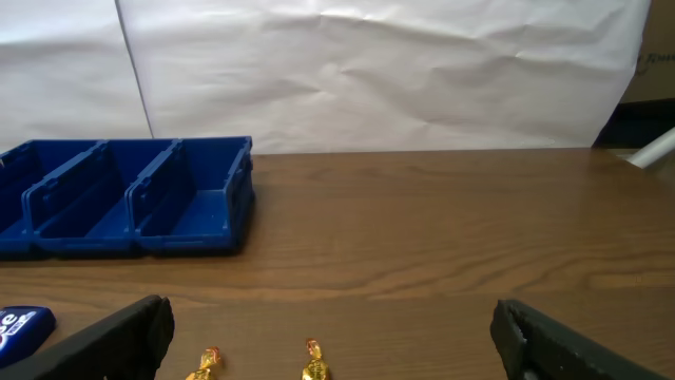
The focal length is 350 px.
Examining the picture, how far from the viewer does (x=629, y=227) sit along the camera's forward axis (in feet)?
1.39

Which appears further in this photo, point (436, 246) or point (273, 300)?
point (436, 246)

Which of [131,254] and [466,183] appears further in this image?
[466,183]

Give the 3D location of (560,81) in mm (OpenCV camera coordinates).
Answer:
(376, -187, 574)

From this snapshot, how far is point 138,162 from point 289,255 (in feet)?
0.87

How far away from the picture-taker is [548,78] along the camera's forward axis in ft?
1.87

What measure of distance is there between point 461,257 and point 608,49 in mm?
461

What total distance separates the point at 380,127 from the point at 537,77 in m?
0.27

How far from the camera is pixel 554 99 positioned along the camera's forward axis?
0.59 meters

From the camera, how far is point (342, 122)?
59.2cm

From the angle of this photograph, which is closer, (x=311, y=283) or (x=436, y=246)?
(x=311, y=283)

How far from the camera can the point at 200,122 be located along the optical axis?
1.904 feet

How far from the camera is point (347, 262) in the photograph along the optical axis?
1.210 ft

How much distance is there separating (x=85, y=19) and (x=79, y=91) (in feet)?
0.37

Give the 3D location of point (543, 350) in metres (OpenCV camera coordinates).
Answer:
(0.047, 0.036, 0.078)

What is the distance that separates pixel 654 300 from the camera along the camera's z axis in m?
0.32

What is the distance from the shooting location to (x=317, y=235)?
0.41 m

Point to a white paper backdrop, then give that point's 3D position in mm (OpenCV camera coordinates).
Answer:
(381, 73), at (73, -193, 554)
